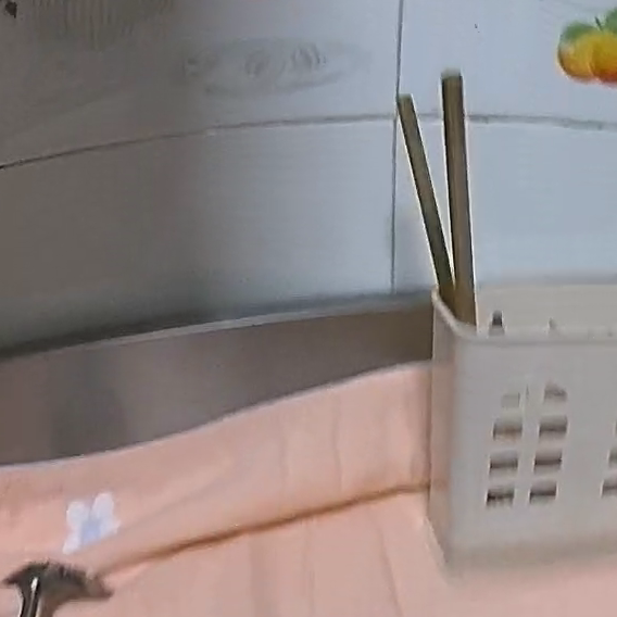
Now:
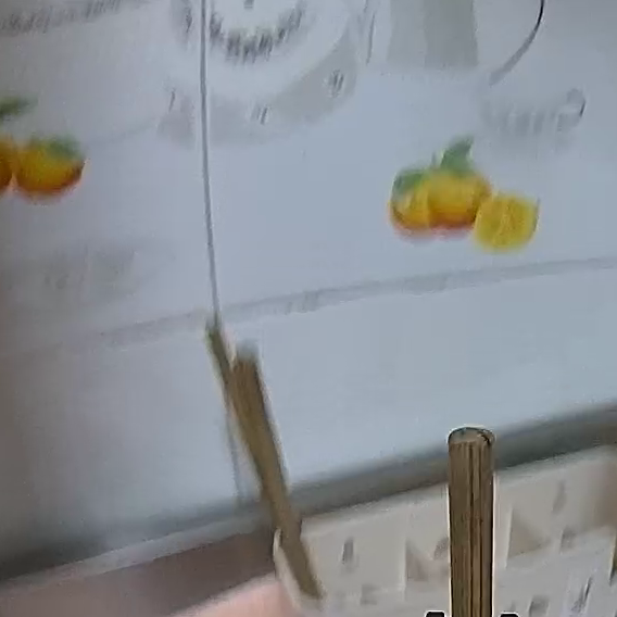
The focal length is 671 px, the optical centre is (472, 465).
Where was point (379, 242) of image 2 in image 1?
[547, 80]
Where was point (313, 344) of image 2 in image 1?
[478, 159]
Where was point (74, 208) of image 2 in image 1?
[280, 7]
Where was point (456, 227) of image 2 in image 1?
[613, 80]
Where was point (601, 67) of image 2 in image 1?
out of view
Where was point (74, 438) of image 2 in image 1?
[246, 208]
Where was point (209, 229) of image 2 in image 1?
[398, 42]
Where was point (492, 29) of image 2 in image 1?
out of view
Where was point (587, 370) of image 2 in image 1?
out of view
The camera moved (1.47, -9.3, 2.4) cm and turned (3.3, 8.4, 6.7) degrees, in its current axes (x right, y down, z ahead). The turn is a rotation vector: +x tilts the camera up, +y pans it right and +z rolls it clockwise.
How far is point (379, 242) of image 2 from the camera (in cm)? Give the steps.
Match in image 1: (547, 80)
Lens distortion: too large to triangulate
Depth ≈ 35.0 cm
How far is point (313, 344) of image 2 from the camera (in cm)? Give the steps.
Match in image 1: (478, 159)
Lens distortion: too large to triangulate
Depth ≈ 35.7 cm
